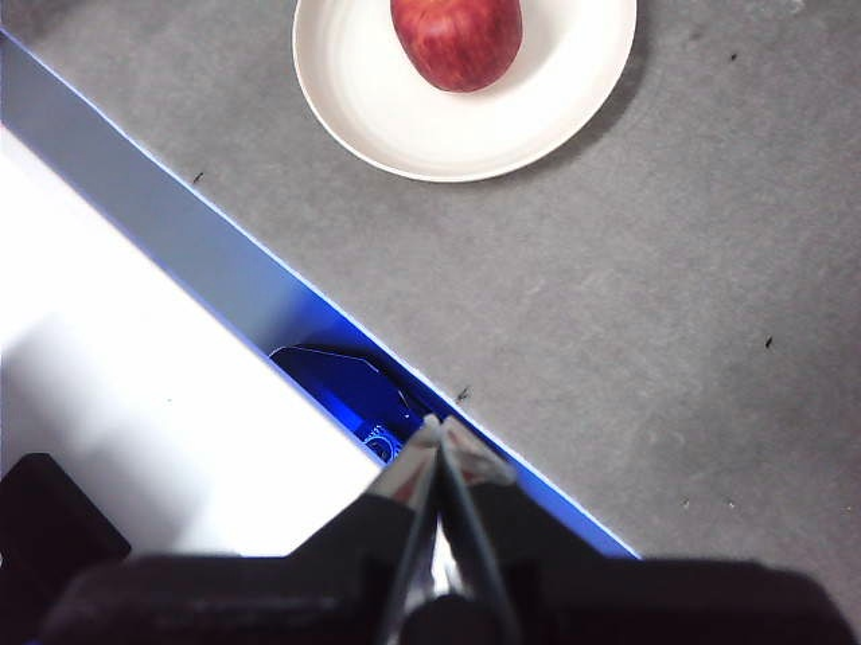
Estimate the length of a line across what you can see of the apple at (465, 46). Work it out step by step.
True size: about 6.5 cm
Opposite edges: (402, 46), (519, 46)
Size in the image = 519 - 402 = 117 px
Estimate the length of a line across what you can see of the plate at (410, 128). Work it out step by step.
True size: about 17.9 cm
Opposite edges: (303, 91), (610, 91)
Size in the image = 610 - 303 = 307 px
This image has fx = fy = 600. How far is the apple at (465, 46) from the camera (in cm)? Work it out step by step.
Depth = focal length * true size / size in the image = 600 * 6.5 / 117 = 33.3 cm
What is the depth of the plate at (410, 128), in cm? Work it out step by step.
Depth = focal length * true size / size in the image = 600 * 17.9 / 307 = 35.0 cm
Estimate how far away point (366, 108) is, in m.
0.37
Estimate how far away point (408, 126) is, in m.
0.37
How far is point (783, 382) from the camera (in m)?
0.31
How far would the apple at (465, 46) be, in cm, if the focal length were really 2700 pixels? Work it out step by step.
Depth = focal length * true size / size in the image = 2700 * 6.5 / 117 = 150.0 cm
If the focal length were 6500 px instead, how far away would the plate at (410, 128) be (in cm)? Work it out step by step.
Depth = focal length * true size / size in the image = 6500 * 17.9 / 307 = 379.0 cm
